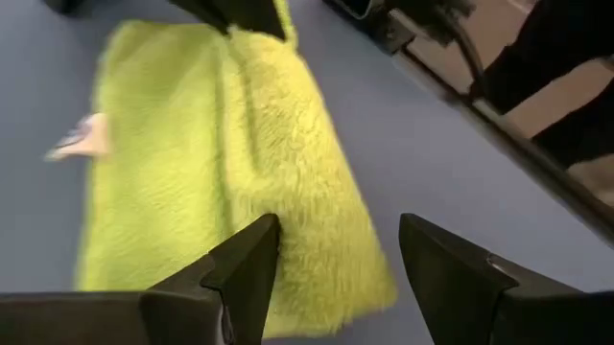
Input: Do I correct left or right to get aligned with the towel near (179, 176)?
Output: Left.
Input: vertical offset, wrist-cam image, gripper line to the towel near (179, 176)
Output: Up: 0.006 meters.
Input: Please tell me the depth of the towel near (179, 176) as seen from the camera.
Output: 0.142 meters.
